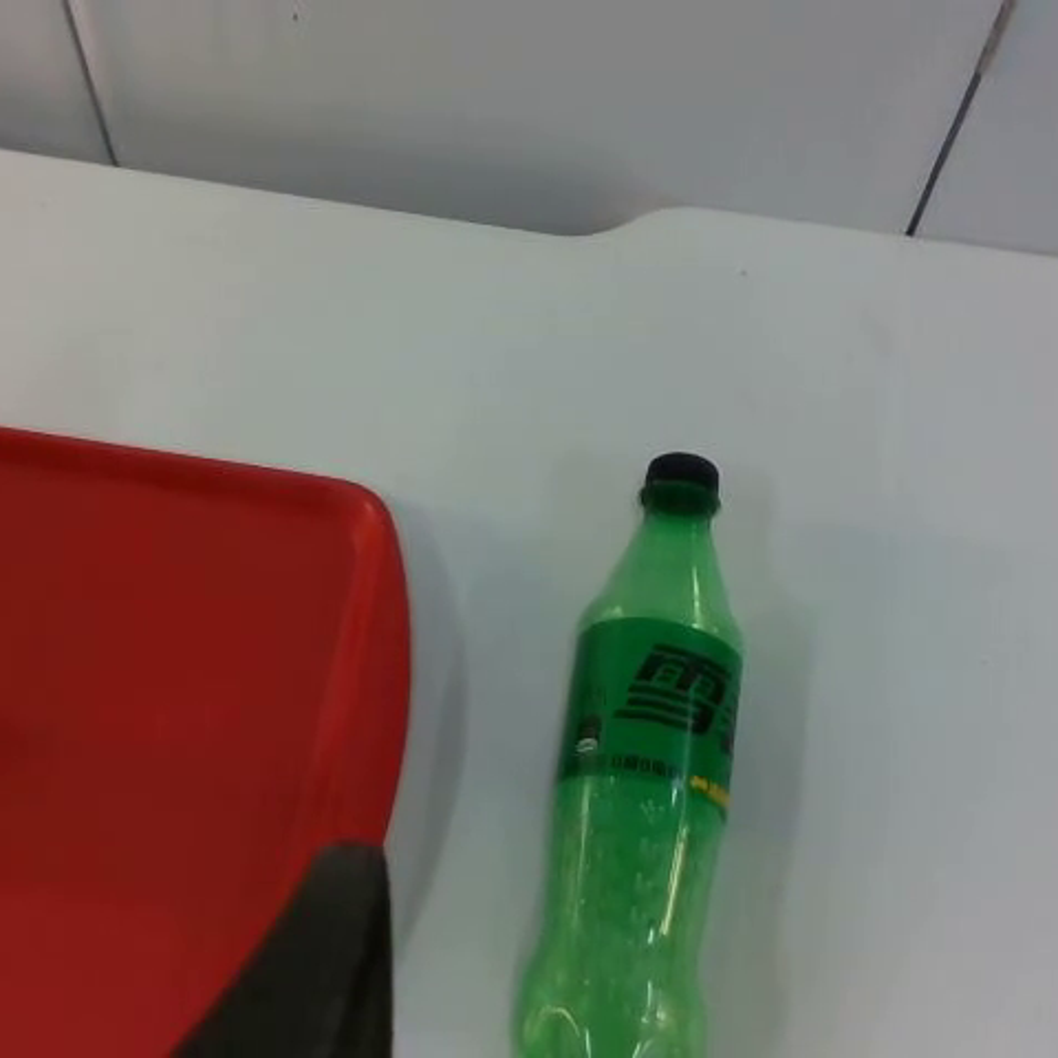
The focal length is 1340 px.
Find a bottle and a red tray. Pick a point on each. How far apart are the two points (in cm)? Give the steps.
Bottle: pixel (611, 990), depth ≈ 42.5 cm
Red tray: pixel (91, 677), depth ≈ 52.7 cm
Difference across the image ≈ 21.1 cm
Depth difference = 52.7 - 42.5 = 10.2 cm
Distance = sqrt(difference across the image^2 + depth difference^2) = sqrt(21.1^2 + 10.2^2) = 23.4 cm
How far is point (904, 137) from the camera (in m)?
0.585
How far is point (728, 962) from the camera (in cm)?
47.6
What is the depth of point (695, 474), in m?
0.523
